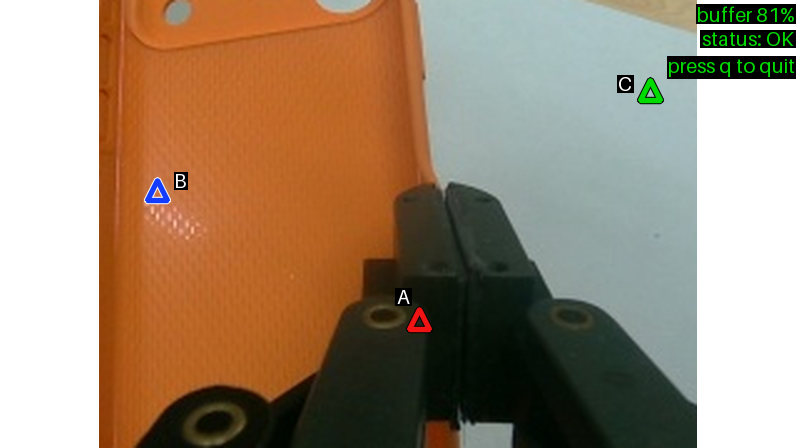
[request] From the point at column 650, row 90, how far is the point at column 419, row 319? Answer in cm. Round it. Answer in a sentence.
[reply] My estimate is 32 centimeters.
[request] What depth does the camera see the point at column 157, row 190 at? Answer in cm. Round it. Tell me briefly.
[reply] Approximately 16 centimeters.
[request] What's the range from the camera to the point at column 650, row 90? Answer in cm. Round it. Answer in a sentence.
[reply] Its depth is about 34 centimeters.
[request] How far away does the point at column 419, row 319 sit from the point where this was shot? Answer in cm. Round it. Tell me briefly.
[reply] Depth: 7 centimeters.
